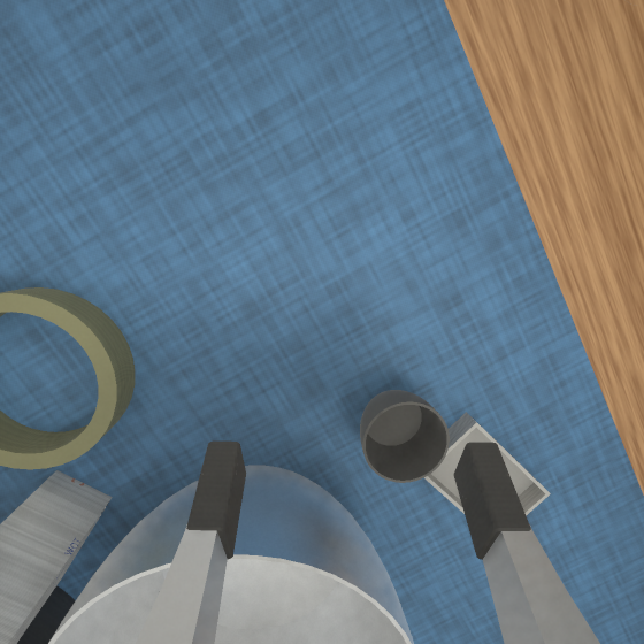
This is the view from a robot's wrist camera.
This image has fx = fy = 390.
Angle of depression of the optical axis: 78°
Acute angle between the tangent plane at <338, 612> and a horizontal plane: 65°
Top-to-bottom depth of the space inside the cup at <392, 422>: 29 millimetres
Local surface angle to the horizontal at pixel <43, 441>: 90°
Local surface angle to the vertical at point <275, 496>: 9°
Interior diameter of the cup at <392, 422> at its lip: 44 millimetres
